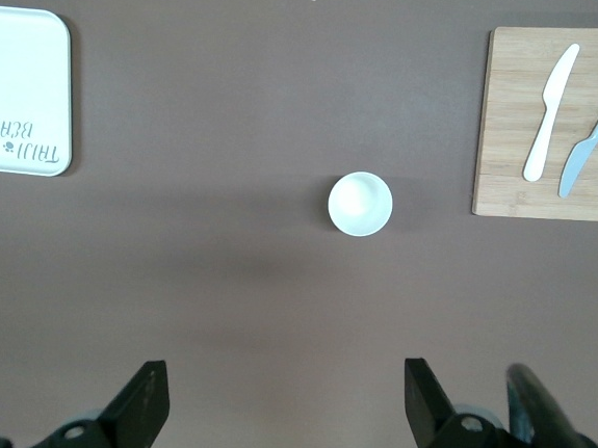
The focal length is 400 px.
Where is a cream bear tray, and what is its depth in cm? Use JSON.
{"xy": [19, 88], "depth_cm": 55.4}
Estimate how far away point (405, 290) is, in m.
0.576
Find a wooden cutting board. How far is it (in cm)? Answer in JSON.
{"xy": [561, 123], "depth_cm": 51.0}
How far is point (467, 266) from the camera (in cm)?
56.5
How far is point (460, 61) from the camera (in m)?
0.519
